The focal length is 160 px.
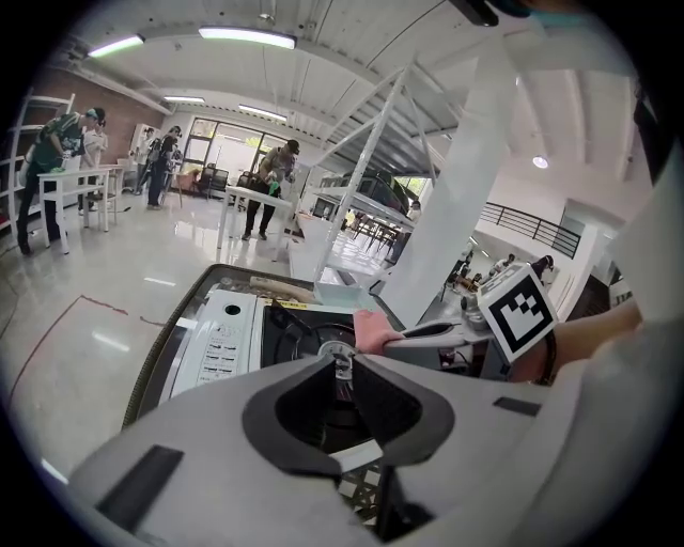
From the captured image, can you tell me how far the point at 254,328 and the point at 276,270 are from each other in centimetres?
180.3

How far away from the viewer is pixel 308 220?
6.661ft

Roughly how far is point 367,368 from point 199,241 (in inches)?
100.25

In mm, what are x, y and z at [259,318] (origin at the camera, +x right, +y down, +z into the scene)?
(-126, 68, 222)

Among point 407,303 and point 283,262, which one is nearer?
point 407,303

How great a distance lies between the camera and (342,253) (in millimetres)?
1250

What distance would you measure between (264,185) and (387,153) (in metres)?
1.94

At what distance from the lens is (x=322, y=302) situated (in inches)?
16.22

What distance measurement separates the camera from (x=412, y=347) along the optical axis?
0.544 feet

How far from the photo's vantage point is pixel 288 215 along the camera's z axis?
76.26 inches

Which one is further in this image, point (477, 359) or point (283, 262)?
point (283, 262)

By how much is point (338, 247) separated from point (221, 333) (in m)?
1.25

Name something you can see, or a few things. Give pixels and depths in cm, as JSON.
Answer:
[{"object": "cloth", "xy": [373, 328], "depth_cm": 23.5}]

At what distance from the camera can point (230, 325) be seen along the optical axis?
7.33 inches

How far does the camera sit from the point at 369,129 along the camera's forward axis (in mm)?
731

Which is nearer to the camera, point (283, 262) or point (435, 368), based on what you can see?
point (435, 368)

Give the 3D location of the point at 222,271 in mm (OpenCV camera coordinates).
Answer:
(-349, -6, 406)

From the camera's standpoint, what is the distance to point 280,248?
252.9 centimetres
